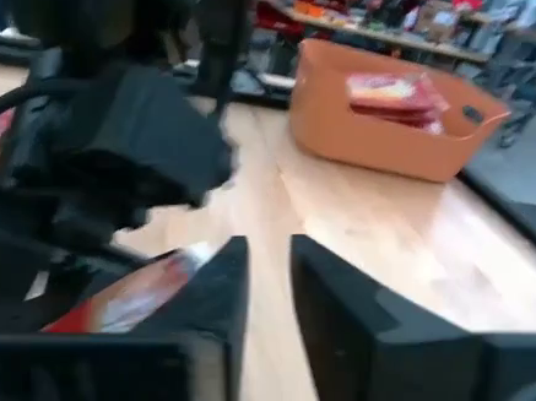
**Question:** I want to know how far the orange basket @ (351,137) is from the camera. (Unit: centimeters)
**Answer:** 50.3 cm

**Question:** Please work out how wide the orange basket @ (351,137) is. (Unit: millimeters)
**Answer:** 253 mm

